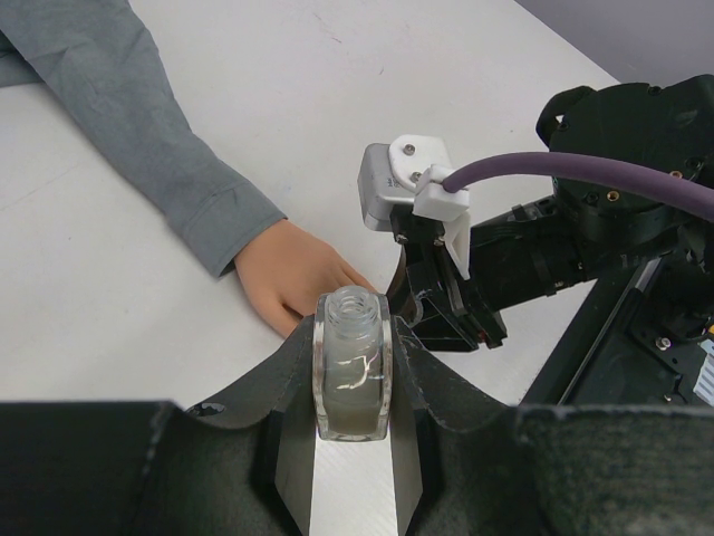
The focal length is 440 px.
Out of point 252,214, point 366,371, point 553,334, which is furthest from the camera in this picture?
point 553,334

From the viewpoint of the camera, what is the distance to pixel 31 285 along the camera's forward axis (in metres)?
0.35

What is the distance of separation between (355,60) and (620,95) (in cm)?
40.5

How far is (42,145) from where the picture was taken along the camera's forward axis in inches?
15.45

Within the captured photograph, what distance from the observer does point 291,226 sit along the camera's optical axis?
0.38 m

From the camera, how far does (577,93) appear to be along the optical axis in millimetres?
189

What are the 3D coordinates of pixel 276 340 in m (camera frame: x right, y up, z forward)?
(-0.071, -0.055, 0.373)

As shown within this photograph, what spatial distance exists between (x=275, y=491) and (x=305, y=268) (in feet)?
1.00

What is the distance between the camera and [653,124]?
16.7 cm

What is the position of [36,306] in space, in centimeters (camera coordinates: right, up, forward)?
(-25.7, -2.5, 34.4)

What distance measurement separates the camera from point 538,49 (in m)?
0.60

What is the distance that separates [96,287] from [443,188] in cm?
31.1

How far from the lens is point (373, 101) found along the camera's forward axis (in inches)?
19.74

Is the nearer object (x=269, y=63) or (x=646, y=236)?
(x=646, y=236)

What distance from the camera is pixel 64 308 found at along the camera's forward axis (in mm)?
347

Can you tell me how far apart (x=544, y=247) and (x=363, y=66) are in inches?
14.70

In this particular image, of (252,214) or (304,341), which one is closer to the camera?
(304,341)

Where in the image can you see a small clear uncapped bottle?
(354, 370)
